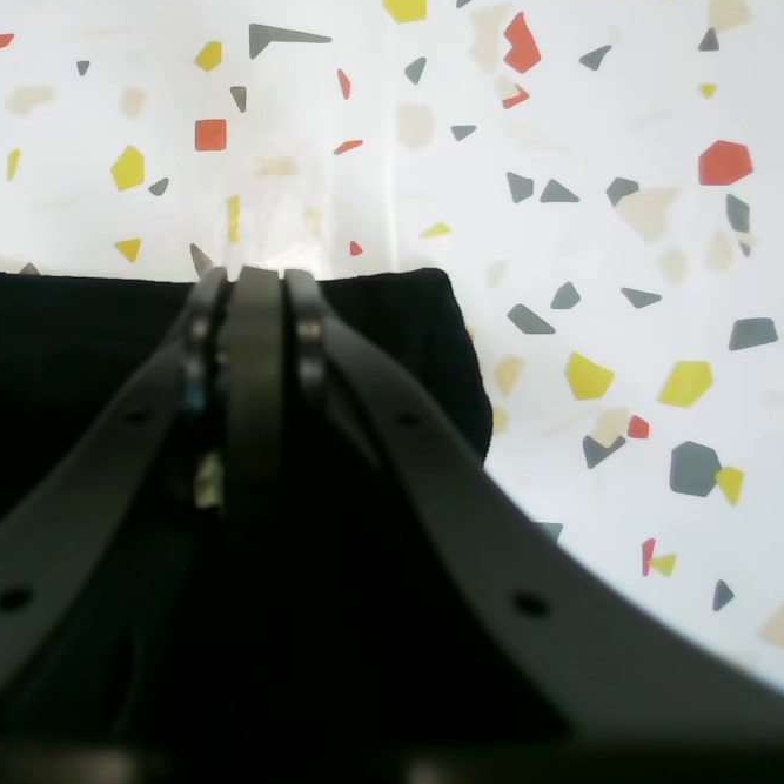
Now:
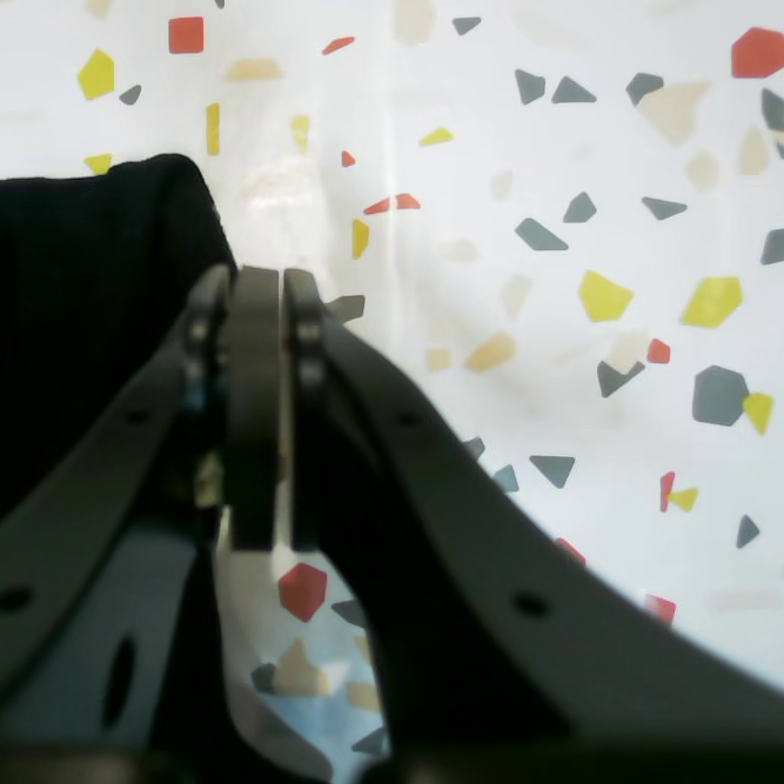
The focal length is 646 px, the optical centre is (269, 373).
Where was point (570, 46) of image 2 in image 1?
[556, 152]
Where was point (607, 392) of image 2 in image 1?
[591, 463]
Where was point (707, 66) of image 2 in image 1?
[677, 173]
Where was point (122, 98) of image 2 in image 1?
[151, 189]
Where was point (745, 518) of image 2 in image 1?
[720, 583]
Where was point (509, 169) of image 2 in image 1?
[501, 260]
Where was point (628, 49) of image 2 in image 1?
[607, 156]
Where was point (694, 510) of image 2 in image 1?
[673, 574]
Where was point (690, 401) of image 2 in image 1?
[667, 473]
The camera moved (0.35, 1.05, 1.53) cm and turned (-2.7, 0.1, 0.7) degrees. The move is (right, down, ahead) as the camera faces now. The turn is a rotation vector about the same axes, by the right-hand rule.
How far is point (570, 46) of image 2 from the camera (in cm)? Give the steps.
Same point in image 1: (556, 152)
Lens distortion: small
Corrected for the turn = (556, 152) rotated by (2.7, -0.1, -0.7) degrees = (557, 114)
Shift in y = 114 - 46 = 68 px
Pixels from centre = 114 - 373 = -259 px
Depth = (focal length · move down - pixels from centre · move ahead) / shift = (646 · 1.05 - (-259) · 1.53) / 68 = (678.3 - (-396.27)) / 68 = 1074.57 / 68 = 15.8 cm
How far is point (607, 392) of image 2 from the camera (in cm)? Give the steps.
Same point in image 1: (591, 463)
Lens distortion: small
Corrected for the turn = (591, 463) rotated by (2.7, -0.1, -0.7) degrees = (589, 428)
Shift in y = 428 - 392 = 36 px
Pixels from centre = 428 - 373 = 55 px
Depth = (focal length · move down - pixels from centre · move ahead) / shift = (646 · 1.05 - 55 · 1.53) / 36 = (678.3 - 84.15) / 36 = 594.15 / 36 = 16.5 cm
